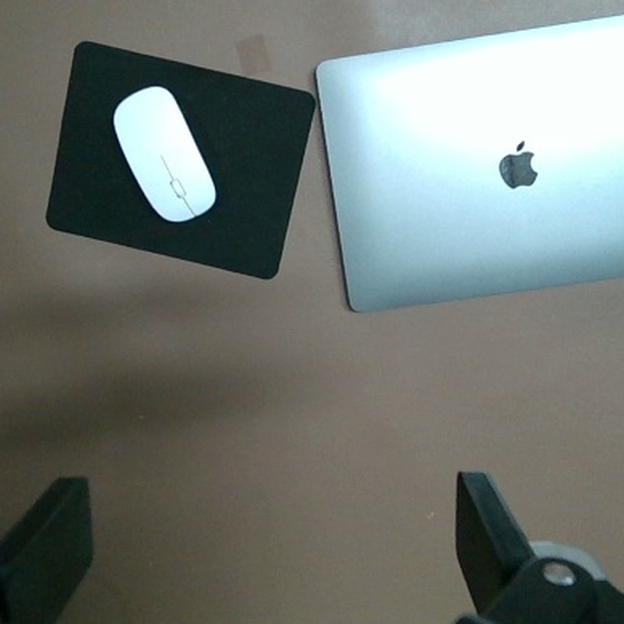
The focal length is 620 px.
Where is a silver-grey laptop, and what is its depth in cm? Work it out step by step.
Location: (526, 159)
Opposite edges: (503, 34), (538, 287)
Span in the image = sqrt((538 - 503)^2 + (287 - 34)^2) = 255 px
Real span ≈ 20.8 cm
Distance from the camera = focal length * real span / span in the image = 620 * 20.8 / 255 = 50.6 cm
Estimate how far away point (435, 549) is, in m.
0.568
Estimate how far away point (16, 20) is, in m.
0.511
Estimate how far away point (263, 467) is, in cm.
56.3
